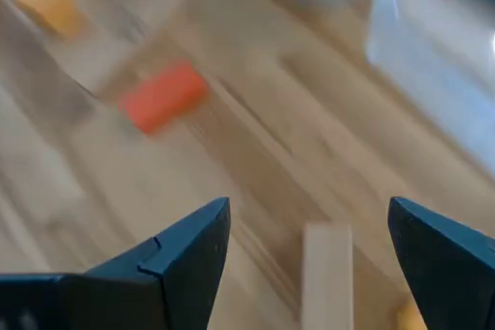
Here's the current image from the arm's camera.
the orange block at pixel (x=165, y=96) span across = 34 millimetres
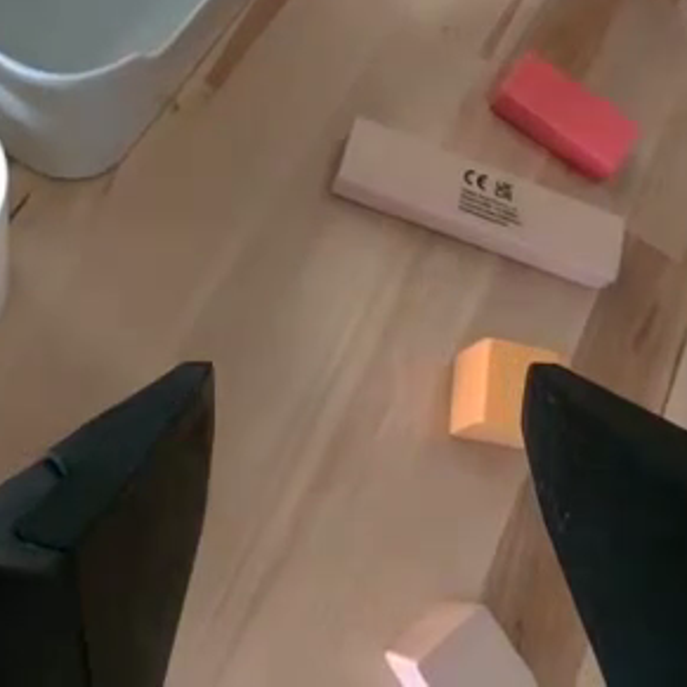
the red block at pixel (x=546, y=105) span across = 31 millimetres
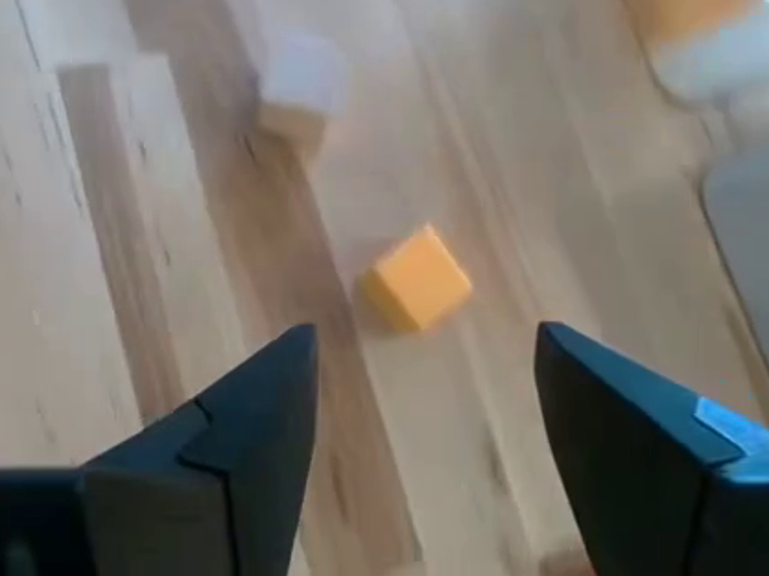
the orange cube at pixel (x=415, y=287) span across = 37 millimetres
